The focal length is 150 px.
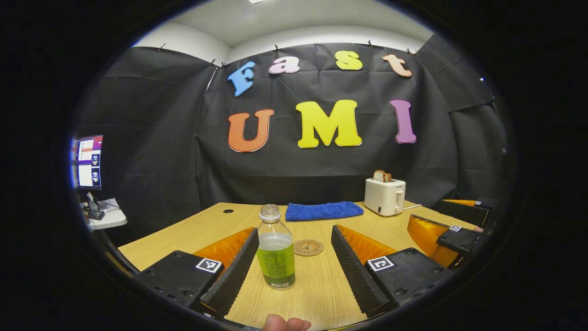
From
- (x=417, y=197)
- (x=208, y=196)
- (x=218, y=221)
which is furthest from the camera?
(x=208, y=196)

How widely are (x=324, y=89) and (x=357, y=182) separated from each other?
2.088 feet

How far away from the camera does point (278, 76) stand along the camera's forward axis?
807mm

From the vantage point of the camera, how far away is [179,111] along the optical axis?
662mm

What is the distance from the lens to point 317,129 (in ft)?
2.412

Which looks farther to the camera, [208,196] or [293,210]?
[208,196]

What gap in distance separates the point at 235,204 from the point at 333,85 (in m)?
0.981

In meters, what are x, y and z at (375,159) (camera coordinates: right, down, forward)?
(0.439, -0.057, 0.703)

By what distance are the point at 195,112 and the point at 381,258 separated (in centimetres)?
114.1

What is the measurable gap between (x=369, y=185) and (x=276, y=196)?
0.470 m

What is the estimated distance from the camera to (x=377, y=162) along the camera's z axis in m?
0.705

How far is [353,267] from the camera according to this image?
75 mm

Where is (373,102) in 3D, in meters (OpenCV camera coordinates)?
(0.481, -0.454, 0.707)

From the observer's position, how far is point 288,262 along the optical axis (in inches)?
7.06

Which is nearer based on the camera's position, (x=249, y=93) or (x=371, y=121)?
(x=371, y=121)

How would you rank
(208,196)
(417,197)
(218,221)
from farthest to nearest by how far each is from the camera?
(208,196), (417,197), (218,221)

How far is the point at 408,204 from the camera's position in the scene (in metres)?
0.562

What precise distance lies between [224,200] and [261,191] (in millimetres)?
257

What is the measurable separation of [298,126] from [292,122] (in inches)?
1.77

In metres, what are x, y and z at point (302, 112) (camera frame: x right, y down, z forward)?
(0.046, -0.351, 0.747)

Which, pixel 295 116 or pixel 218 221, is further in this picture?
pixel 295 116

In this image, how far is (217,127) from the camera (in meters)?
0.811

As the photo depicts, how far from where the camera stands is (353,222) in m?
0.485
